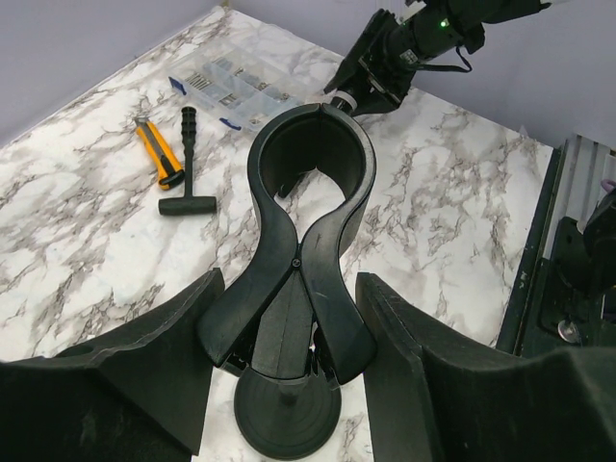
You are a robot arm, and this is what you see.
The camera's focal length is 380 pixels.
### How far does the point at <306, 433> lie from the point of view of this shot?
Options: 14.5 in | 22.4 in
14.5 in

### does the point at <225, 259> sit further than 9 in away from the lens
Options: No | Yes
Yes

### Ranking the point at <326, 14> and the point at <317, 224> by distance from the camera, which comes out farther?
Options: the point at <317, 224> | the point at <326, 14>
the point at <326, 14>

